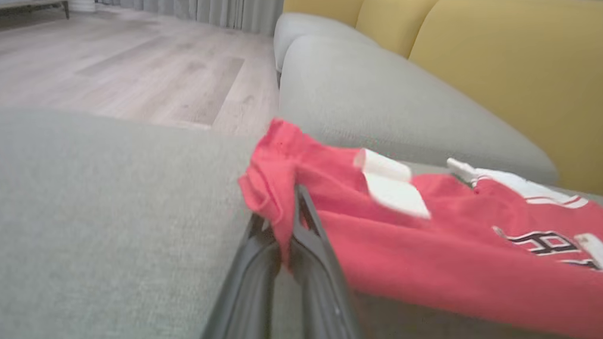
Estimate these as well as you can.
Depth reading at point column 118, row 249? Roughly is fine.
17 cm.

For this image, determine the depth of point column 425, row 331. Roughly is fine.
It's 17 cm away.

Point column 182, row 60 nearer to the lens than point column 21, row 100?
No.

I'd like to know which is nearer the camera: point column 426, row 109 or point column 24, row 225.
Point column 24, row 225, I think.

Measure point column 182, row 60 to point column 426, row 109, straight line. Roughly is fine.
approx 165 cm

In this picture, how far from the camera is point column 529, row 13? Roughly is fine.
84 cm.

